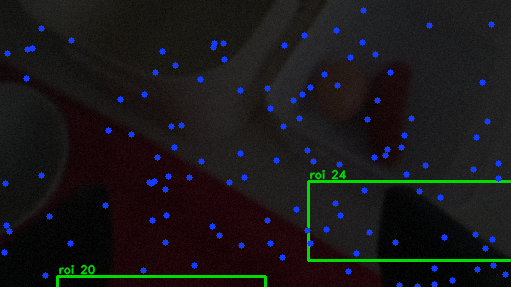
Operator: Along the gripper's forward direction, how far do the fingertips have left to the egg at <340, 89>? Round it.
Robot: 27 cm
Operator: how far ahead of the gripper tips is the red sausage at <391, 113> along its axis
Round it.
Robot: 26 cm
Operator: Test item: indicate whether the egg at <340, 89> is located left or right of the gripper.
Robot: Right
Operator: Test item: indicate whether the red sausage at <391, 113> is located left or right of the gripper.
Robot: Right
